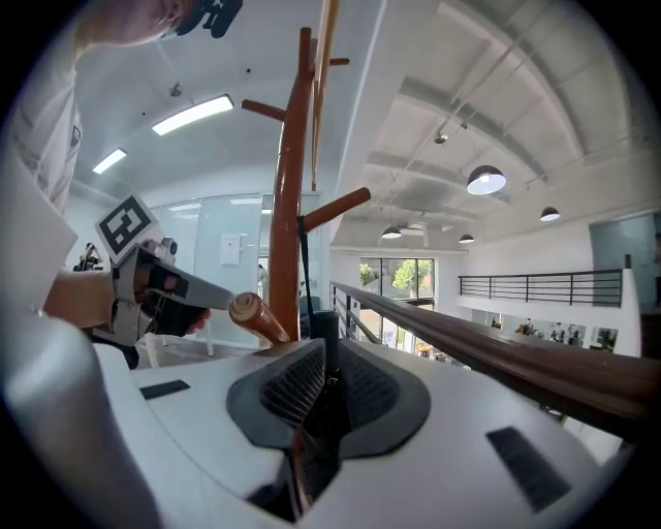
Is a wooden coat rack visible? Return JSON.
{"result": true}
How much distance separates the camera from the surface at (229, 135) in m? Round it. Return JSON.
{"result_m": 1.9}
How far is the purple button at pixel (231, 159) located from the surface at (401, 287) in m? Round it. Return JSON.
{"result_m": null}
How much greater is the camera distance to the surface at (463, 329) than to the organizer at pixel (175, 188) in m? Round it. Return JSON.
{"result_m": null}
